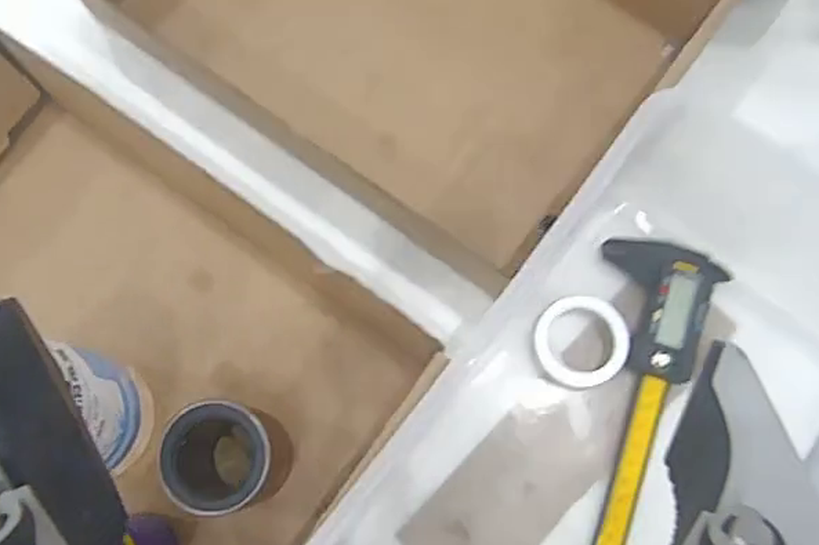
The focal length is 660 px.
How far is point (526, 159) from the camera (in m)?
0.388
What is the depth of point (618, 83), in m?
0.397
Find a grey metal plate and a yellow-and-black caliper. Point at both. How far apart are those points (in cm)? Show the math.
Grey metal plate: at (499, 519), depth ~ 34.8 cm
Yellow-and-black caliper: at (631, 453), depth ~ 34.4 cm
Difference in the image plane ~ 7.7 cm
Depth difference = 34.8 - 34.4 = 0.4 cm
Straight-line distance = sqrt(difference in the image plane**2 + depth difference**2) = sqrt(7.7**2 + 0.4**2) = 7.7 cm
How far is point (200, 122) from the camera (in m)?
0.404
